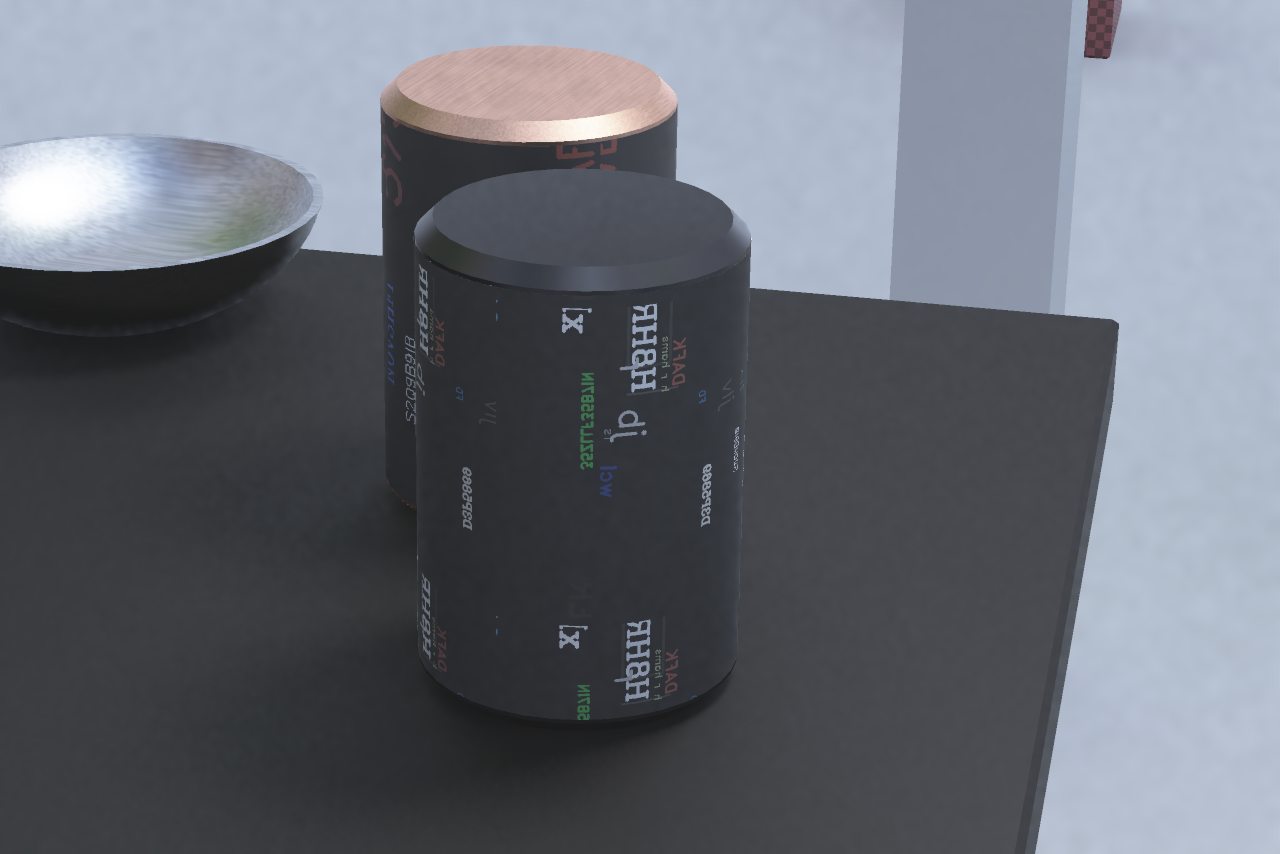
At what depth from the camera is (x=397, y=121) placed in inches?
30.15

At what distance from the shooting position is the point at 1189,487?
261.4 cm

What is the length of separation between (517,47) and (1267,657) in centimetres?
161.9

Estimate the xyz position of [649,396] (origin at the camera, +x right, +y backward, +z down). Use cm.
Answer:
(0.2, -66.9, -0.6)

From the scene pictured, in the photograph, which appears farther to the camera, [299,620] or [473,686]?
[299,620]

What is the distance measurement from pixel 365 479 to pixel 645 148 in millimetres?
126

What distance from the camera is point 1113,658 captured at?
2.321 metres

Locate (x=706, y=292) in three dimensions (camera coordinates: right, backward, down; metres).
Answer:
(0.014, -0.668, -0.029)

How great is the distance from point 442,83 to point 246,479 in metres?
0.122

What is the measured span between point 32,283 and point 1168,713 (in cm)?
149.1

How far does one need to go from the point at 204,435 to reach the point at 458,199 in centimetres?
18.1

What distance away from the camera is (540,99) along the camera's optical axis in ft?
2.521

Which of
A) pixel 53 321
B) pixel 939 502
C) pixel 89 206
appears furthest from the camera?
pixel 89 206

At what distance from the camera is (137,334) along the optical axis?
3.008 feet

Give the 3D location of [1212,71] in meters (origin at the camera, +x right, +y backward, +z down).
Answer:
(0.684, -3.755, -0.425)

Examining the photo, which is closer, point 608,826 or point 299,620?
point 608,826

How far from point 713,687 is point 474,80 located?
17.2 centimetres

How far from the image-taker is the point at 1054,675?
73.4 centimetres

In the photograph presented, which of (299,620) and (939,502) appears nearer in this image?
(299,620)

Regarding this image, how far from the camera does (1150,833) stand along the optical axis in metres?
2.086

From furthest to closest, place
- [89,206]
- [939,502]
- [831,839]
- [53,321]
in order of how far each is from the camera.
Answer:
[89,206] > [53,321] > [939,502] > [831,839]

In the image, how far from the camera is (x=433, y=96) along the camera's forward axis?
0.769m

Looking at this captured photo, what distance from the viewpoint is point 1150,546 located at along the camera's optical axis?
8.217 feet
